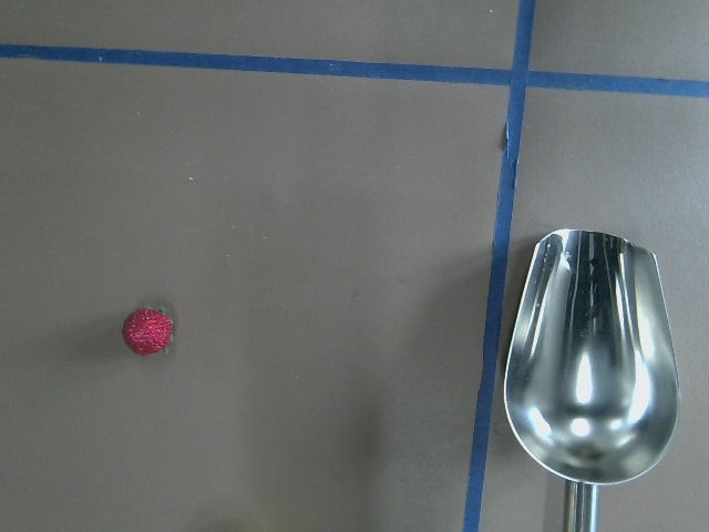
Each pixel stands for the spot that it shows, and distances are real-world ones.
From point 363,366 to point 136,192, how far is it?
0.199 meters

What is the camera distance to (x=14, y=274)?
37.2 centimetres

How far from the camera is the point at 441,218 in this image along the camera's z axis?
336 mm

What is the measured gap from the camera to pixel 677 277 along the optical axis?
1.054ft

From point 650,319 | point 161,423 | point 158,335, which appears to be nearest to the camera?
point 650,319

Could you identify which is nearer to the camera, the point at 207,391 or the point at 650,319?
the point at 650,319

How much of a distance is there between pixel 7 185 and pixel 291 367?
24.5 cm

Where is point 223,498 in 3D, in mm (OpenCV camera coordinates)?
(-93, 164, 359)

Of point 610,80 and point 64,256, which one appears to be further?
point 64,256

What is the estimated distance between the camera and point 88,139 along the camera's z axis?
1.186 ft

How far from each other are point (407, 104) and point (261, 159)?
10.3cm

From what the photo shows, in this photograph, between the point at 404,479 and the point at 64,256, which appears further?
the point at 64,256

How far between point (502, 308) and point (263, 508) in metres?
0.214

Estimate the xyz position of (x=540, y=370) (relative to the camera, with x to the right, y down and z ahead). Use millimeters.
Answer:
(111, 64, 309)

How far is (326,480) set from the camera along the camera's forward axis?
35.1 cm

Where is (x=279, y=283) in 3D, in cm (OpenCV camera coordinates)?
(-5.2, 1.3, 35.0)

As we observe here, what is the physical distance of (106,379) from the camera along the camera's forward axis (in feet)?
1.201

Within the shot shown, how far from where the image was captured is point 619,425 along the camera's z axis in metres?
0.297

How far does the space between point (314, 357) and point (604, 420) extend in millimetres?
183

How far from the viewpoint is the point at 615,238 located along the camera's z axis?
313 mm

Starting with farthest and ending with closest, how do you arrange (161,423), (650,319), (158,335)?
1. (161,423)
2. (158,335)
3. (650,319)

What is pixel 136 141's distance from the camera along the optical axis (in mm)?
358

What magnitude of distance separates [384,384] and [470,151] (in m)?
0.163
